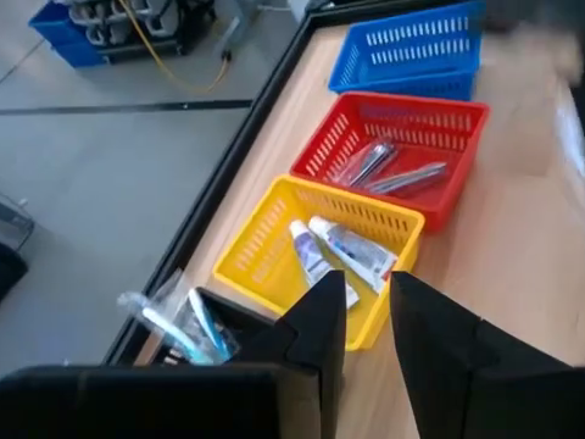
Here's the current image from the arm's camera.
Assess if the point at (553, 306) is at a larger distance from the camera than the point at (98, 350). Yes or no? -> no
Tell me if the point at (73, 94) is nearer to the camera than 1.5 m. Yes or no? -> no
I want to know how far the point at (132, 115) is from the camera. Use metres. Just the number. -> 2.66
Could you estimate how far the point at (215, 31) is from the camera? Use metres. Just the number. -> 2.87
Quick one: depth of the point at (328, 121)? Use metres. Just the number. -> 0.39
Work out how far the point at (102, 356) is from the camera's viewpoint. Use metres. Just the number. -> 1.60
